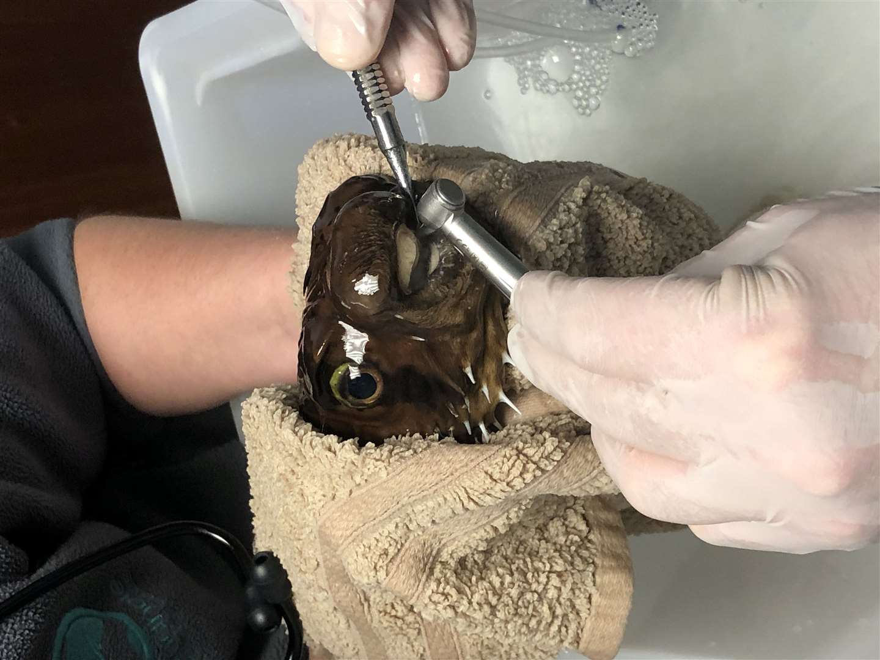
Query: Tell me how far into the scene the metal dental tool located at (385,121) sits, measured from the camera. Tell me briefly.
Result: 33 cm, roughly.
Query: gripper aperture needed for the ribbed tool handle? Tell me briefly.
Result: Close to 1 cm.
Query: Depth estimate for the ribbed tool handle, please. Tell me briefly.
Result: 34 cm from the camera.
